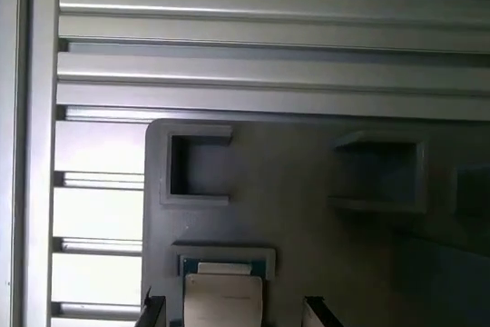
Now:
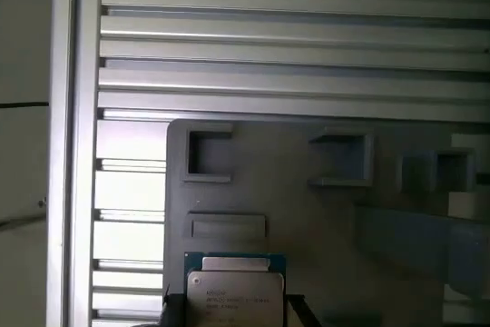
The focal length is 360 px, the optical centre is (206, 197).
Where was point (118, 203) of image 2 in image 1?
[84, 228]
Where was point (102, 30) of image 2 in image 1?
[63, 3]
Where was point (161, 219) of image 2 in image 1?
[139, 250]
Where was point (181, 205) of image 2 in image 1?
[163, 234]
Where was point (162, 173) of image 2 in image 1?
[140, 190]
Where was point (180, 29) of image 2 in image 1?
[164, 2]
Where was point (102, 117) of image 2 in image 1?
[63, 117]
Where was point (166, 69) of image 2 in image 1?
[146, 54]
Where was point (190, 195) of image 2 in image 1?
[175, 221]
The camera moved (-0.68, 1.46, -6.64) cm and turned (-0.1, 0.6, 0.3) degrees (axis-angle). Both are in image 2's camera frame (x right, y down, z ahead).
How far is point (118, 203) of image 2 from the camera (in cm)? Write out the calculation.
In image 1: (84, 228)
Lens distortion: small
Without the rotation = (84, 228) rotated by (0.1, -0.6, -0.3) degrees = (80, 228)
Shift in x = 80 - 118 = -38 px
Pixels from centre = 80 - 206 = -126 px
Depth = (focal length * move right - pixels from centre * move ahead) / shift = (360 * (-0.68) - (-126) * (-6.64)) / (-38) = (-244.8 - 836.64) / (-38) = -1081.44 / (-38) = 28.5 cm
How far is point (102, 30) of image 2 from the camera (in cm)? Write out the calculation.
In image 1: (63, 3)
Lens distortion: small
Without the rotation = (63, 3) rotated by (0.1, -0.6, -0.3) degrees = (57, 2)
Shift in x = 57 - 102 = -45 px
Pixels from centre = 57 - 206 = -149 px
Depth = (focal length * move right - pixels from centre * move ahead) / shift = (360 * (-0.68) - (-149) * (-6.64)) / (-45) = (-244.8 - 989.36) / (-45) = -1234.16 / (-45) = 27.4 cm
